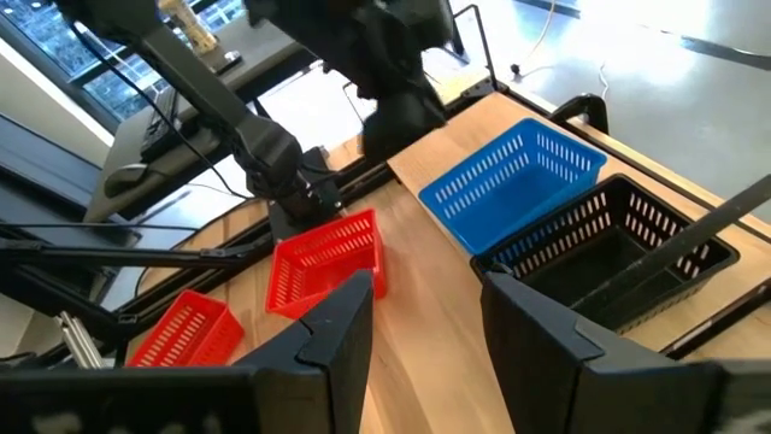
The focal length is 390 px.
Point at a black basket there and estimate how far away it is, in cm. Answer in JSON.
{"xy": [584, 241], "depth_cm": 36.1}
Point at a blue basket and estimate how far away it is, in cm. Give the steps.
Position in the image: (534, 168)
Edges: (448, 228), (575, 141)
Apparent span = sqrt((575 - 448)^2 + (228 - 141)^2) = 154 px
Actual span ≈ 16.2 cm
Distance = focal length * actual span / apparent span = 390 * 16.2 / 154 = 41.0 cm
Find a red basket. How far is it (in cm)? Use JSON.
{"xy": [319, 257], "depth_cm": 54.7}
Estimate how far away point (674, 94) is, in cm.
172.8
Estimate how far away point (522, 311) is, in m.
0.079
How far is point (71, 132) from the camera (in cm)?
280.9
